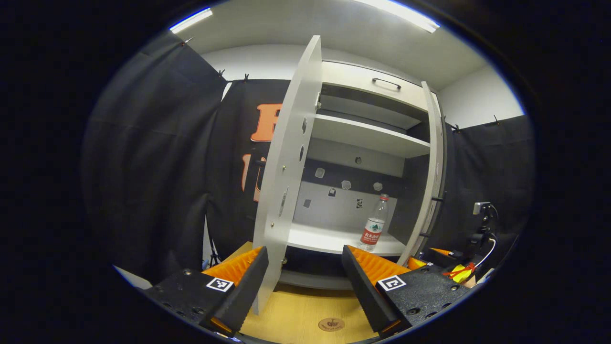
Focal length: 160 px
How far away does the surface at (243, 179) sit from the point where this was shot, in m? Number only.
0.904
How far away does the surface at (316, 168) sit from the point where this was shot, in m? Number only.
0.710
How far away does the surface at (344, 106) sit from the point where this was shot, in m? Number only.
0.625
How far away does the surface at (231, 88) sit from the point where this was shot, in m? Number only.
0.976
